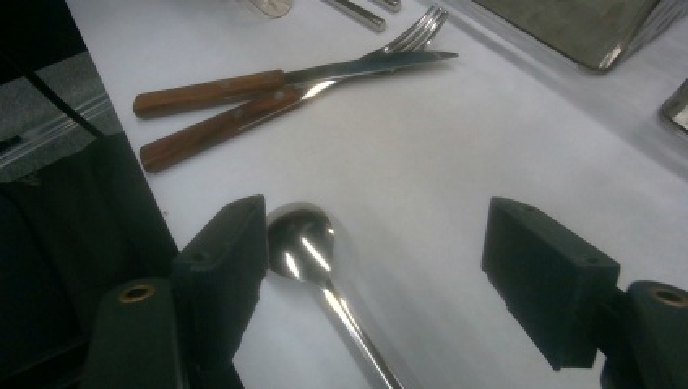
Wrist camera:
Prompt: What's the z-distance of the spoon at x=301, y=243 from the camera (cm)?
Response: 16

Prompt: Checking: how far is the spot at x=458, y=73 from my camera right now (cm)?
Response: 22

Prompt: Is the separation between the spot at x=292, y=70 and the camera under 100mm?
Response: nope

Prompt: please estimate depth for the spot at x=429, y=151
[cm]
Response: 19

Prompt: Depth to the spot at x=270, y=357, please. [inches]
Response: 6

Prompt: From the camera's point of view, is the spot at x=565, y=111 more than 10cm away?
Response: yep

